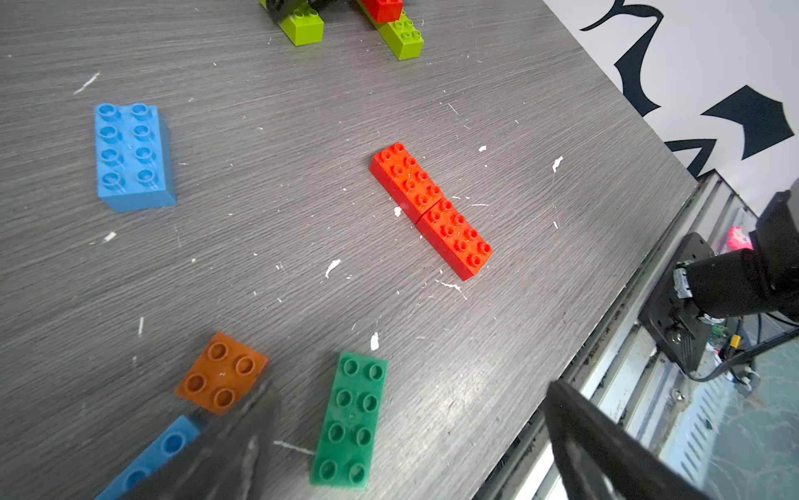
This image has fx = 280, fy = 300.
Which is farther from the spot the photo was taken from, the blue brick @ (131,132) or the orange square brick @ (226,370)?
Looks like the blue brick.

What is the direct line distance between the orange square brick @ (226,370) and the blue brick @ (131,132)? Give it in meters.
My estimate is 0.159 m.

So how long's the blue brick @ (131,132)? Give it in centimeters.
close to 6.8 cm

